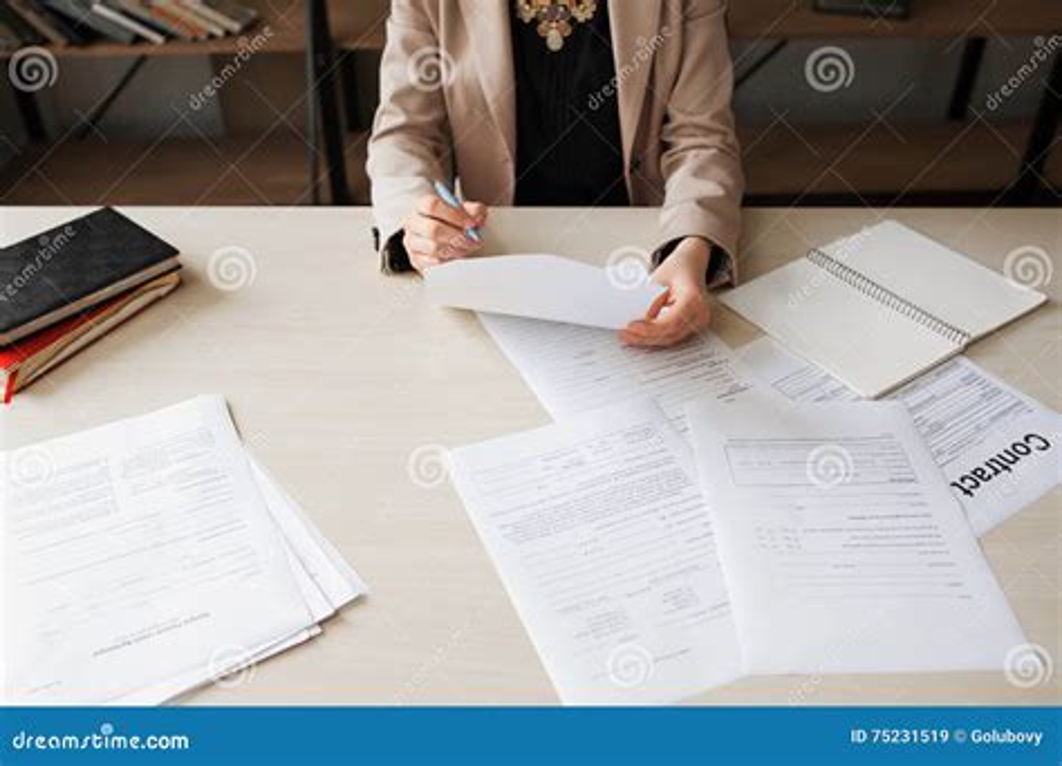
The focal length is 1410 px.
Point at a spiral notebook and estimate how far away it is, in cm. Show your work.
Position in the image: (881, 305)
Edges: (724, 303), (1045, 299)
Size in the image = √((1045 - 724)² + (303 - 299)²) = 321 px
Actual size ≈ 29.7 cm
Depth = focal length × actual size / size in the image = 1410 × 29.7 / 321 = 130.5 cm
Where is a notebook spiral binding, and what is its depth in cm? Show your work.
Position in the image: (888, 296)
Edges: (807, 254), (969, 341)
Size in the image = √((969 - 807)² + (341 - 254)²) = 184 px
Actual size ≈ 17.3 cm
Depth = focal length × actual size / size in the image = 1410 × 17.3 / 184 = 132.6 cm
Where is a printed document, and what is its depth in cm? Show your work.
Position in the image: (606, 554)
Edges: (536, 431), (686, 695)
Size in the image = √((686 - 536)² + (695 - 431)²) = 304 px
Actual size ≈ 23.0 cm
Depth = focal length × actual size / size in the image = 1410 × 23.0 / 304 = 106.7 cm
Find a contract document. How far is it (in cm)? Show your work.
Position in the image: (845, 543)
Edges: (693, 404), (1002, 668)
Size in the image = √((1002 - 693)² + (668 - 404)²) = 406 px
Actual size ≈ 30.8 cm
Depth = focal length × actual size / size in the image = 1410 × 30.8 / 406 = 107.0 cm
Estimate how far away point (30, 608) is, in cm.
103.7
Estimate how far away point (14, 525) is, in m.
1.097
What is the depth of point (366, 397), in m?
1.217
